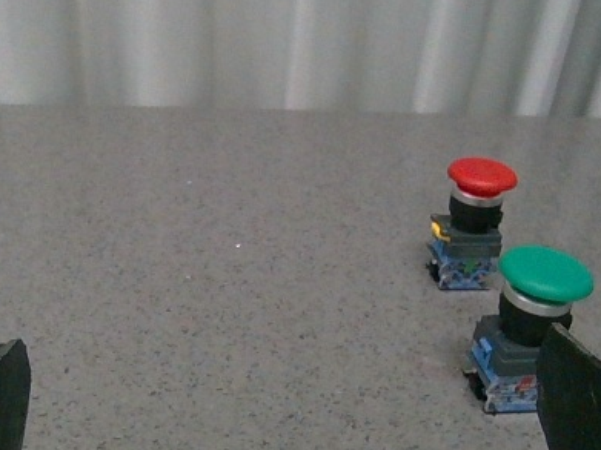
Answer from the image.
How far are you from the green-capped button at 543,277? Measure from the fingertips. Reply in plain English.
20.7 centimeters from the fingertips.

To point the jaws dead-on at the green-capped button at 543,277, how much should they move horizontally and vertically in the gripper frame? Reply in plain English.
The gripper should go 13.2 centimeters right and 8.1 centimeters down.

